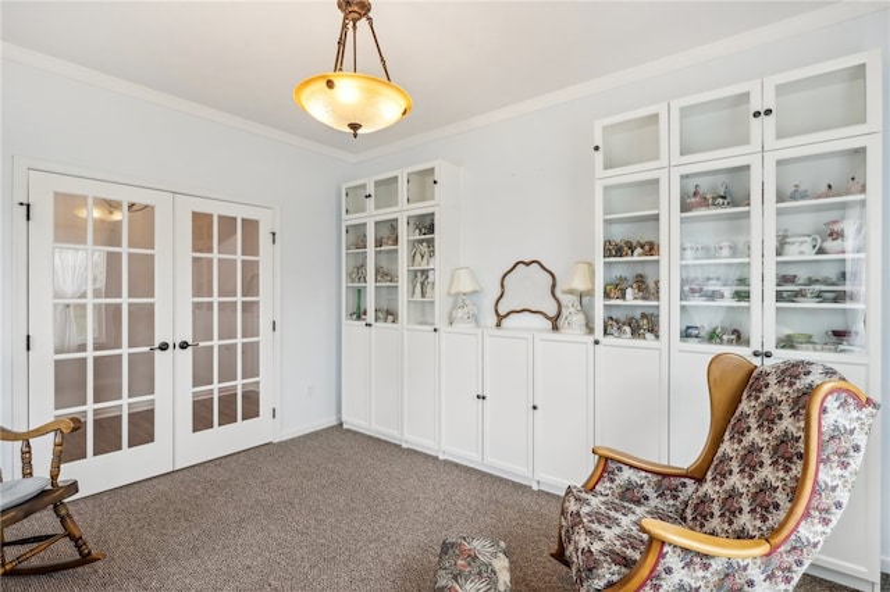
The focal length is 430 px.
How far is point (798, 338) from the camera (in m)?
2.217
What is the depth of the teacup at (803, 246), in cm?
221.7
